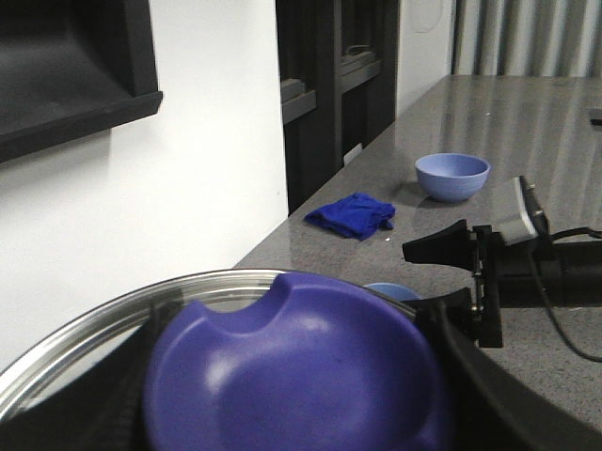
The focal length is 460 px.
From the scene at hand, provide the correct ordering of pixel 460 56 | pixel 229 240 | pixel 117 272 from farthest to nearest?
pixel 460 56
pixel 229 240
pixel 117 272

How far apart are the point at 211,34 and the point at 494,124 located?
3.821ft

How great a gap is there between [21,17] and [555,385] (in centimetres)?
63.6

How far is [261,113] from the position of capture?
79.4 cm

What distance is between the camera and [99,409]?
0.236ft

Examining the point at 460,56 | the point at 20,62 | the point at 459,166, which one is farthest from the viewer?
the point at 460,56

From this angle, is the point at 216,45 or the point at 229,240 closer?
the point at 216,45

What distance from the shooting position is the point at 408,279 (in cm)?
72.6

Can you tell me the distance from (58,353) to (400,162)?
3.661 ft

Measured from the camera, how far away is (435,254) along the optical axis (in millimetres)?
479

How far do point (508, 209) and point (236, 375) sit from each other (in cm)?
32.5

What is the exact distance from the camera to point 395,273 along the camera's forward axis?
74.1 centimetres

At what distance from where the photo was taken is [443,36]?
95.12 inches

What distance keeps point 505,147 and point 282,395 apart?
1.34m

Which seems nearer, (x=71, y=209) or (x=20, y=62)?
(x=20, y=62)

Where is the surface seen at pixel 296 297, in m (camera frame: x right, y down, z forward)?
(-0.001, 0.020, 0.104)

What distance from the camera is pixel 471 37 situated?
7.873 ft

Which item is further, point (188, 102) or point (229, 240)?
point (229, 240)

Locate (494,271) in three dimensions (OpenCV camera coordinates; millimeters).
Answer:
(167, 56, 403)

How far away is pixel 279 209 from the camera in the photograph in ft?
3.02

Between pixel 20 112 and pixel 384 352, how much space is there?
36.9cm

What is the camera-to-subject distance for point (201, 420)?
8.4 centimetres

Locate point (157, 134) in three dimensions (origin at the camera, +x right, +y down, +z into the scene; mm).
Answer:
(-177, -88, 571)
